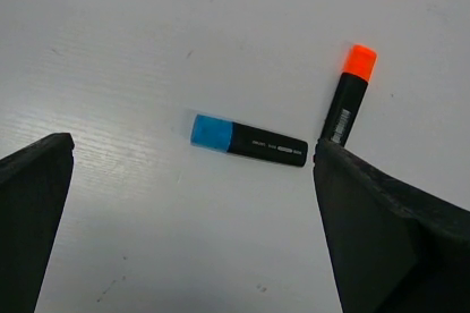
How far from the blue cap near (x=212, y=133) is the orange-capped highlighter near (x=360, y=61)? 16.1cm
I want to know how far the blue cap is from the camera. 38.0cm
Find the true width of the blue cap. 3.4cm
